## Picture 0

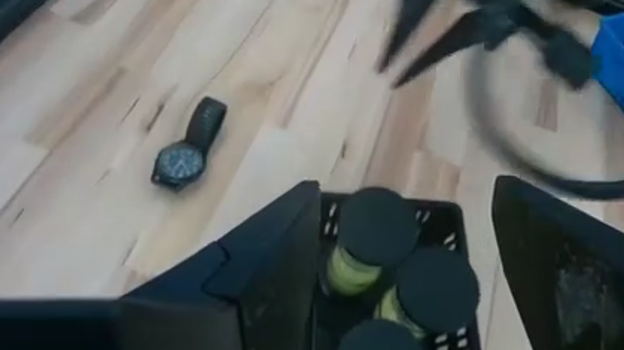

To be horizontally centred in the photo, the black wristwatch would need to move right.
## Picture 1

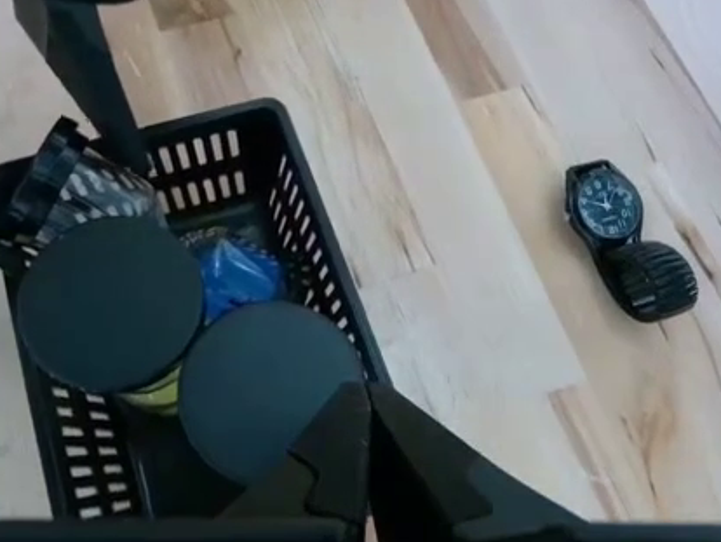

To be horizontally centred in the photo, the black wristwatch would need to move left.
